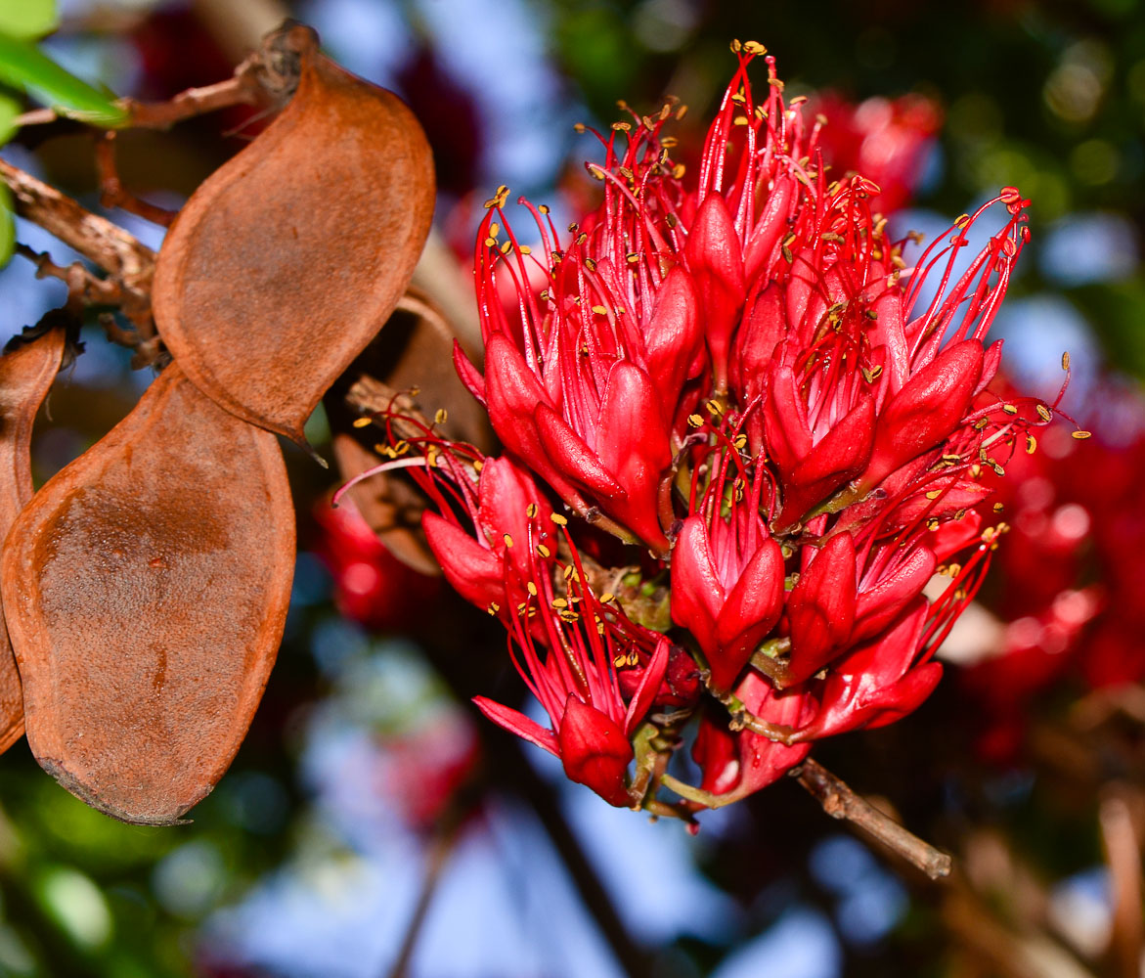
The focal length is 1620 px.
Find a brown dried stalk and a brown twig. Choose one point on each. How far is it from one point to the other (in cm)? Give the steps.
Brown dried stalk: pixel (870, 819), depth ≈ 21.2 cm
Brown twig: pixel (182, 101), depth ≈ 24.7 cm
Offset across the image ≈ 14.2 cm
Depth offset = 24.7 − 21.2 = 3.5 cm
Distance = √(offset across the image² + depth offset²) = √(14.2² + 3.5²) = 14.6 cm
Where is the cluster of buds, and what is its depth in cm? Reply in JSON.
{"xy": [725, 455], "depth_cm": 21.1}
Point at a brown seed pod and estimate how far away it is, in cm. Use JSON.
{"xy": [296, 246], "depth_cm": 21.9}
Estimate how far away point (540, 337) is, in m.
0.224
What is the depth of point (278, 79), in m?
0.247
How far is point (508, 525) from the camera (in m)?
0.218
